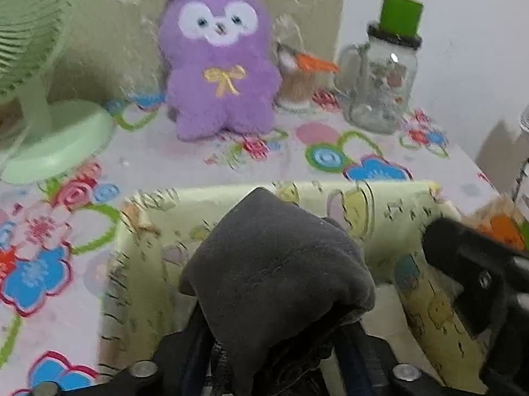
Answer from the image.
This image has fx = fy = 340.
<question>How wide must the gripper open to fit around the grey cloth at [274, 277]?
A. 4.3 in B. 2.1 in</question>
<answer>B.</answer>
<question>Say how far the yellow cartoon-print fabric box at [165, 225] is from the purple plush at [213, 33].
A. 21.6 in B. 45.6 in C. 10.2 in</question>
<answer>C.</answer>
